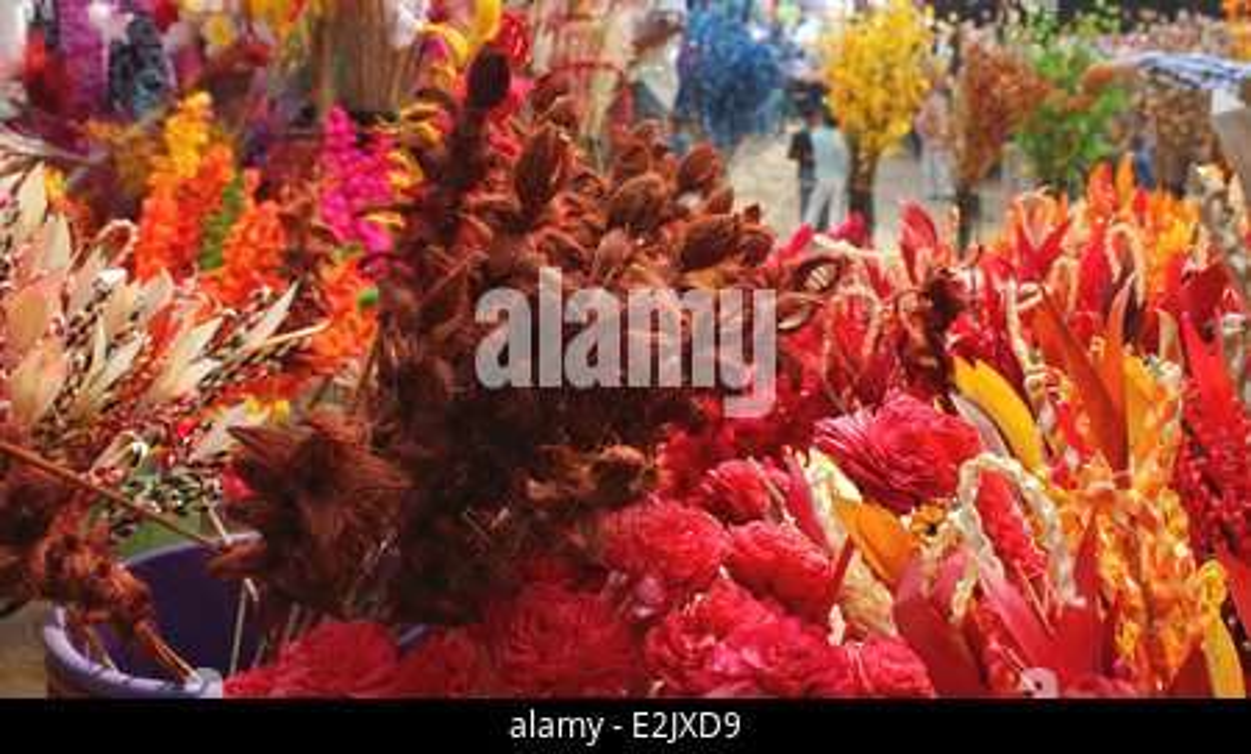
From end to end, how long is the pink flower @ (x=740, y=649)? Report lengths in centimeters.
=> 10.1
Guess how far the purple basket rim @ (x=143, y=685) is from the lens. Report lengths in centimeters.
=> 91.2
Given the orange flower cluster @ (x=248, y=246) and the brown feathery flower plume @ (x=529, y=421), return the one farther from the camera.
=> orange flower cluster
